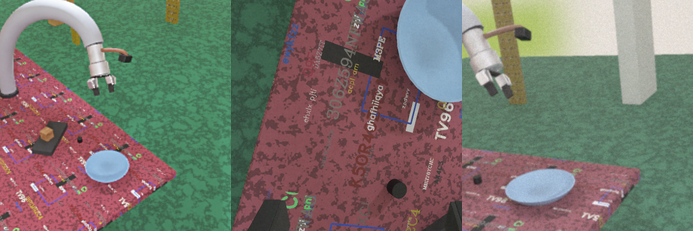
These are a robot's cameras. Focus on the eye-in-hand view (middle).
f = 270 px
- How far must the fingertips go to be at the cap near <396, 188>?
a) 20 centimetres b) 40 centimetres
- a) 20 centimetres
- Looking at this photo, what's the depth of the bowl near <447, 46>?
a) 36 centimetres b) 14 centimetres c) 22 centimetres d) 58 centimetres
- a) 36 centimetres
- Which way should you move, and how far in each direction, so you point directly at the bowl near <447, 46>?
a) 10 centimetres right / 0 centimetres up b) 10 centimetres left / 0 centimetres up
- a) 10 centimetres right / 0 centimetres up
